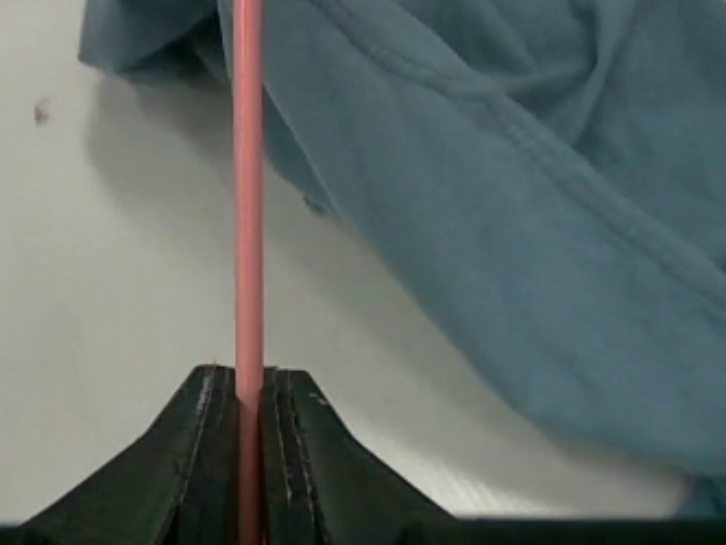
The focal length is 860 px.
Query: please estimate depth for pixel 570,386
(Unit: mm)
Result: 336 millimeters.
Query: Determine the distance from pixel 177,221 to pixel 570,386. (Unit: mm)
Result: 201 millimeters.
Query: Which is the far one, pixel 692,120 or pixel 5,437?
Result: Pixel 692,120.
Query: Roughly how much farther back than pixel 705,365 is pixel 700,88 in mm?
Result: 110 millimeters.
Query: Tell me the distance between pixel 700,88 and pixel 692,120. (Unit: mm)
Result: 21 millimeters.
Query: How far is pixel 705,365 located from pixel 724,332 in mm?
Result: 14 millimeters.
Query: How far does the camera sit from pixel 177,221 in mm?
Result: 420 millimeters.
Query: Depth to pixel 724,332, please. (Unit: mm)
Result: 329 millimeters.
